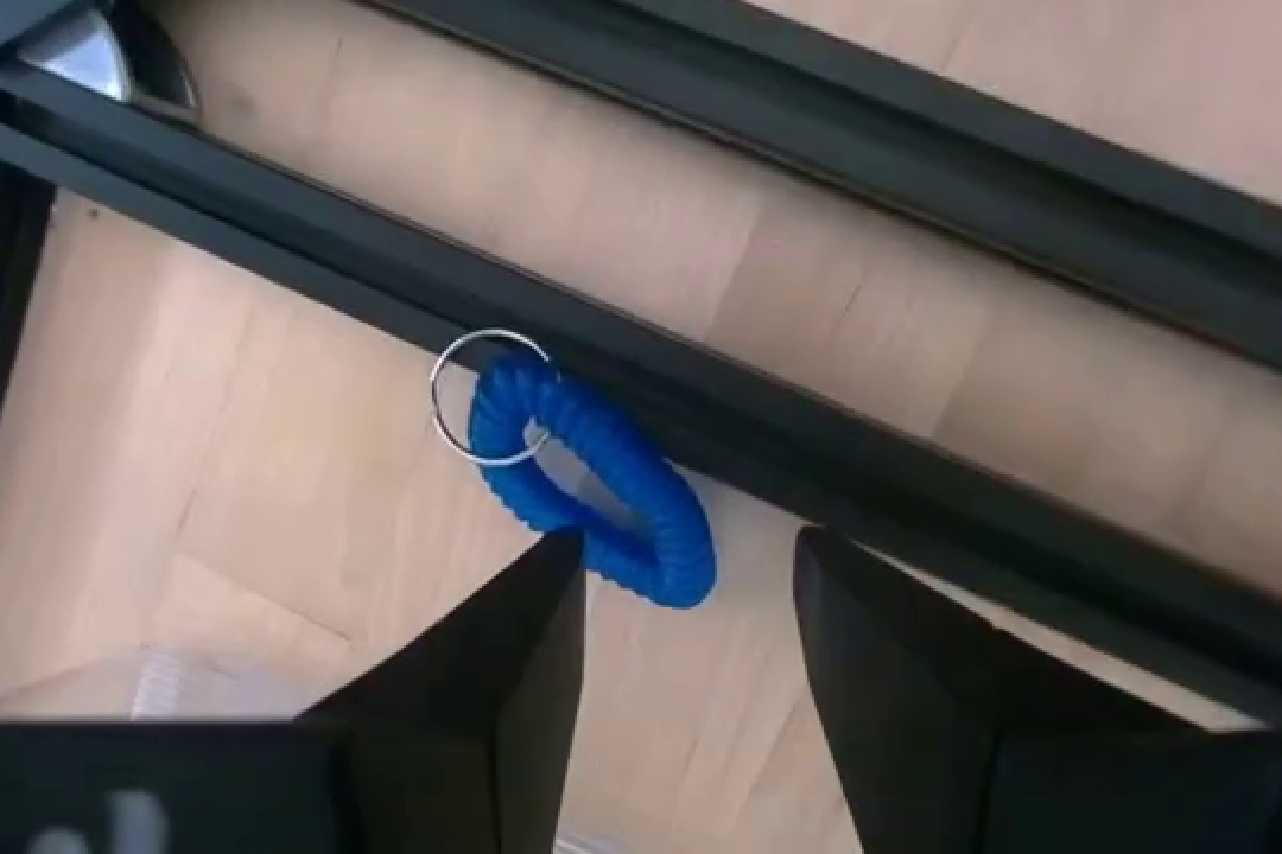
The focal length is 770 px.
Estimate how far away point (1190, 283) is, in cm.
12.0
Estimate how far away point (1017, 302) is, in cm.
13.6
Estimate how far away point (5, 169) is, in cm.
15.7
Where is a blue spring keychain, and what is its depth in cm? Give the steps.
Location: (663, 565)
Edge pixels: (437, 358), (715, 581)
Size in the image = sqrt((715 - 437)^2 + (581 - 358)^2) = 356 px
Actual size: about 7.1 cm
Depth = focal length * actual size / size in the image = 770 * 7.1 / 356 = 15.4 cm
